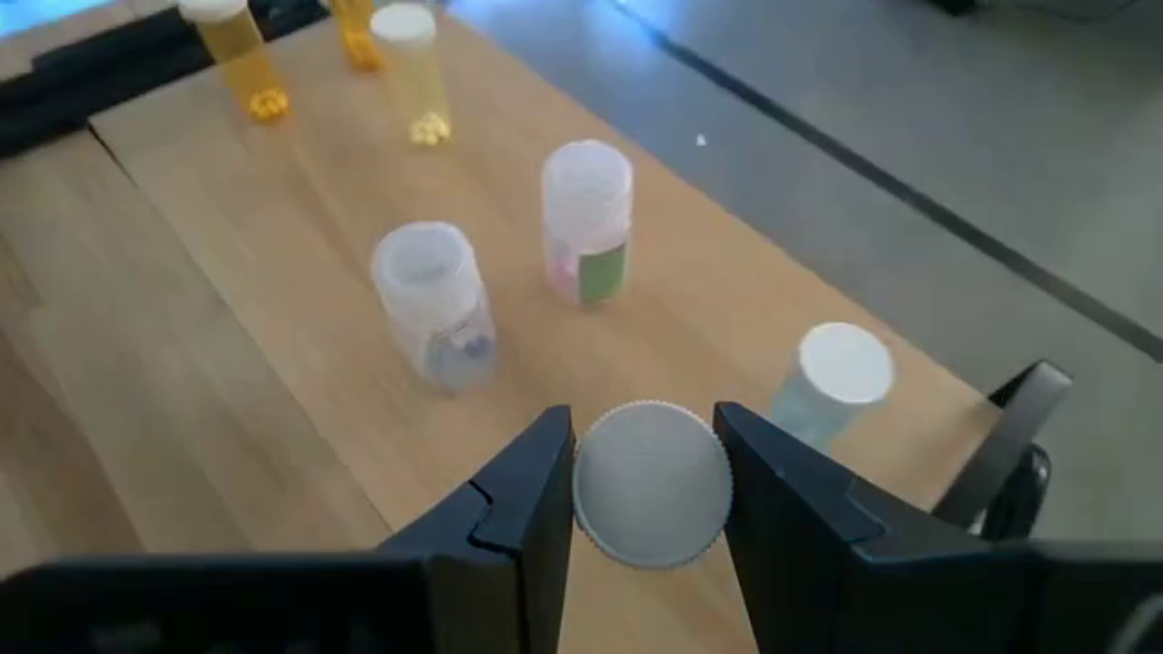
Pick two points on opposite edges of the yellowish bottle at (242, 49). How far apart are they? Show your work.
Actual size ≈ 2.4 cm
Edge pixels: (218, 66), (260, 38)
Apparent size = √((260 - 218)² + (66 - 38)²) = 50 px
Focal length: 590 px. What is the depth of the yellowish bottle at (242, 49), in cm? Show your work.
Depth = focal length × actual size / apparent size = 590 × 2.4 / 50 = 28.3 cm
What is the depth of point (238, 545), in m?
0.326
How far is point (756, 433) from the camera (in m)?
0.091
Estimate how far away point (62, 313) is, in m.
0.401
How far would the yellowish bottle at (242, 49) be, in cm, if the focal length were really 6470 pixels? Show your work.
Depth = focal length × actual size / apparent size = 6470 × 2.4 / 50 = 310.6 cm
